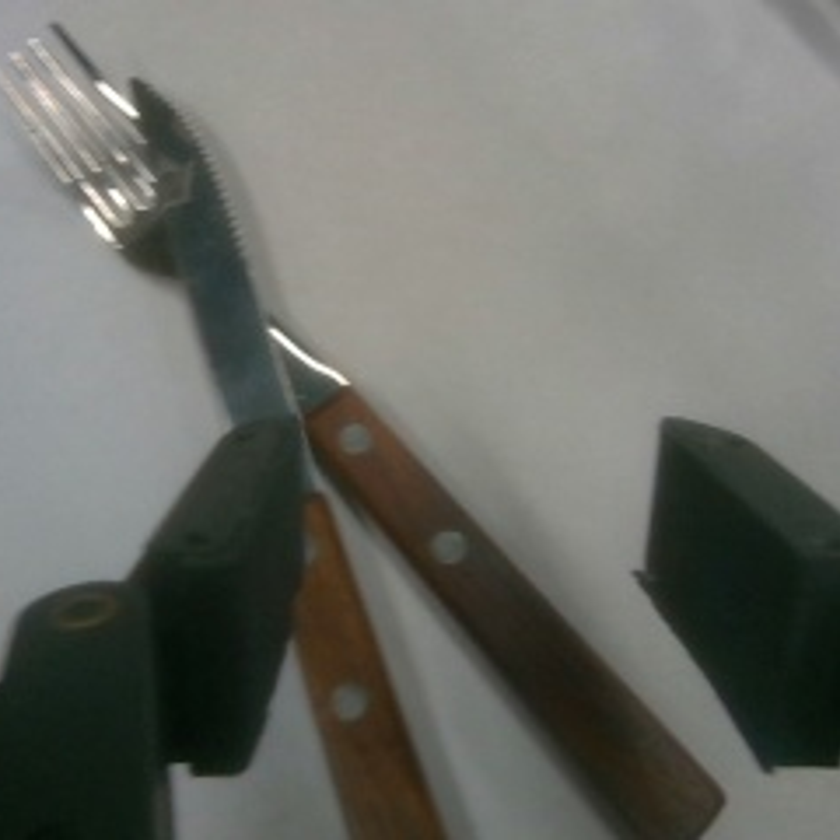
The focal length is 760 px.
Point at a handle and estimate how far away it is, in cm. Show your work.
Location: (628, 761)
Edge pixels: (479, 646), (539, 592)
Apparent size = sqrt((539 - 479)**2 + (646 - 592)**2) = 81 px
Real size ~ 1.4 cm
Depth = focal length * real size / apparent size = 760 * 1.4 / 81 = 13.1 cm
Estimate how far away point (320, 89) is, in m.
0.180
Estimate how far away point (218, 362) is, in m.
0.154
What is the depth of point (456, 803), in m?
0.134
